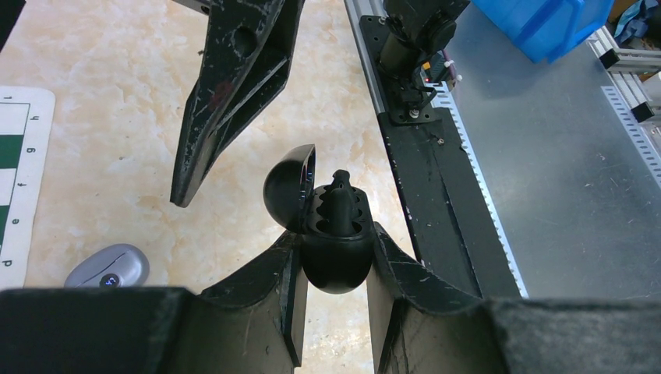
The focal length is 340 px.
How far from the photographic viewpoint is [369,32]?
50.7cm

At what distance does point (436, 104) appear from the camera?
0.494 m

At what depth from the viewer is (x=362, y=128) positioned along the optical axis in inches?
17.50

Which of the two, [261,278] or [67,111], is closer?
[261,278]

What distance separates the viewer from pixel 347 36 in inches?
20.02

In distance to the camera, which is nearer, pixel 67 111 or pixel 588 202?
pixel 67 111

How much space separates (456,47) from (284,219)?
1.844 ft

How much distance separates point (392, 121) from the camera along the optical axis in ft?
1.484

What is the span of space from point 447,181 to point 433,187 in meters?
0.022

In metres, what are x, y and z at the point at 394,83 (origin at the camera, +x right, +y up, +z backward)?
(0.083, 0.146, -0.477)

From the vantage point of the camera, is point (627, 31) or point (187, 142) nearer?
point (187, 142)

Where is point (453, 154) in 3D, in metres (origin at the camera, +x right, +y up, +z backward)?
(0.160, 0.044, -0.459)

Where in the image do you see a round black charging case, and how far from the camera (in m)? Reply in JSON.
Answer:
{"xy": [337, 266], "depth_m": 0.101}

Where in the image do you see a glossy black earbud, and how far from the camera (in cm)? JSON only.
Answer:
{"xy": [341, 199], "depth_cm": 10.8}

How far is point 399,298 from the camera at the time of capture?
69mm

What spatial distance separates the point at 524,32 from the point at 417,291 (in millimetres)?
651

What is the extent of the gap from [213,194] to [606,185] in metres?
0.573

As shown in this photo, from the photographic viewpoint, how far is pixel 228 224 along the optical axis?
1.144 feet

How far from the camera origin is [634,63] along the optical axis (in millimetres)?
656

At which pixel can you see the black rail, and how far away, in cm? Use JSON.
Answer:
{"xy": [436, 195], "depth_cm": 42.9}
